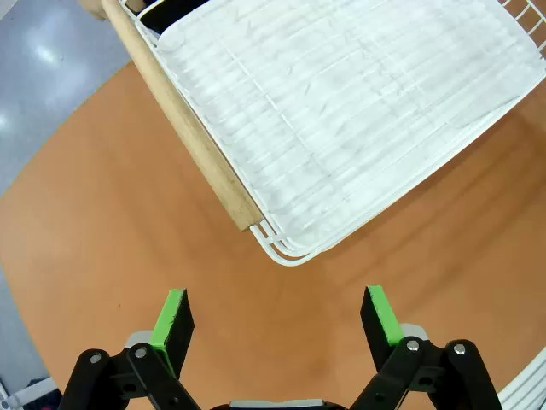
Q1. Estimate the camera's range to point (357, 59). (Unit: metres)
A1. 0.301 metres

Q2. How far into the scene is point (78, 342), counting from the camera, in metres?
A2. 0.311 metres

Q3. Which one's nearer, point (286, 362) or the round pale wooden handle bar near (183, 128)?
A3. the round pale wooden handle bar near (183, 128)

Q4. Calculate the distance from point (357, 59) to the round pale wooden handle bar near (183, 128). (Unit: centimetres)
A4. 22.3 centimetres

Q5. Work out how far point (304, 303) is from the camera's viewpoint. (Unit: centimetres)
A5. 28.6 centimetres

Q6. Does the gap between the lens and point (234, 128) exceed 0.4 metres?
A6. no

